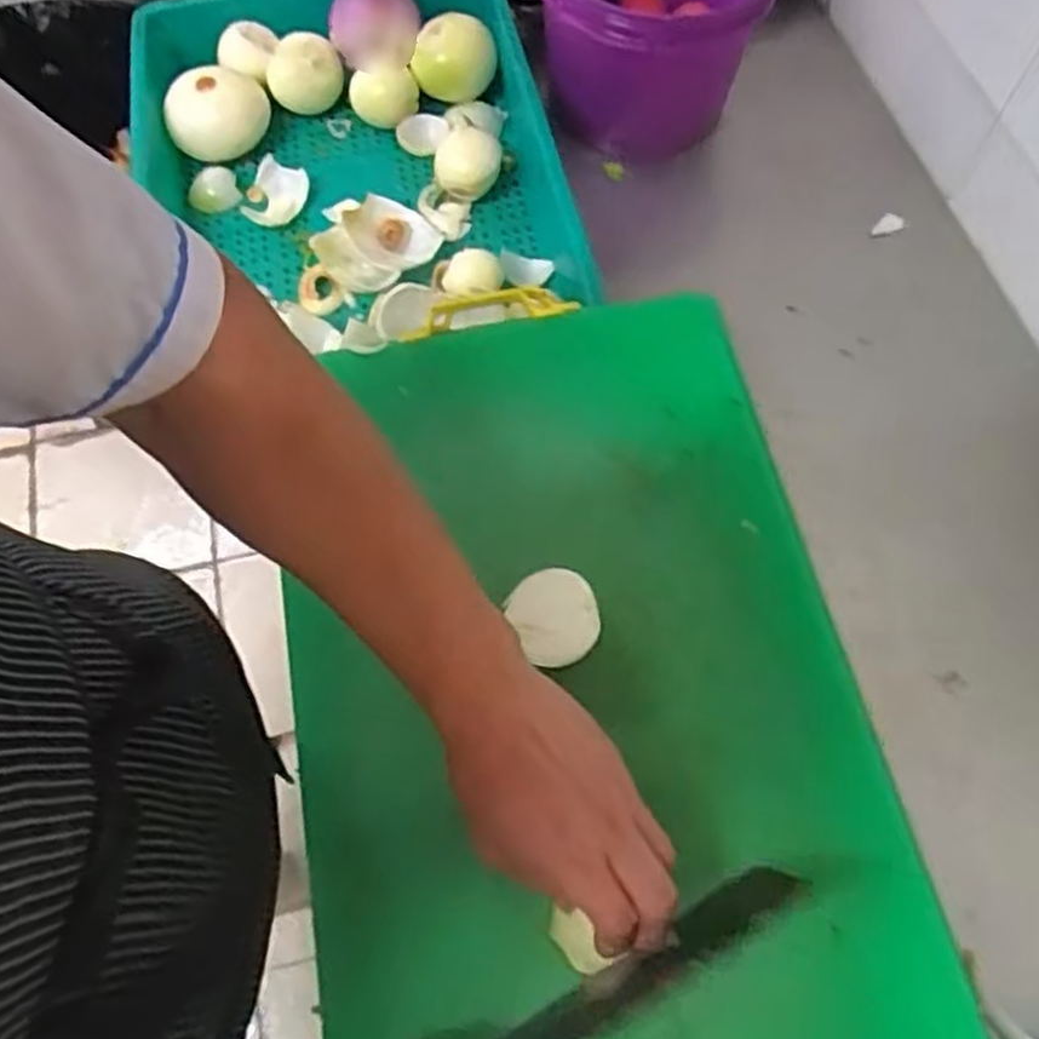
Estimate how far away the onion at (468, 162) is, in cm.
91.8
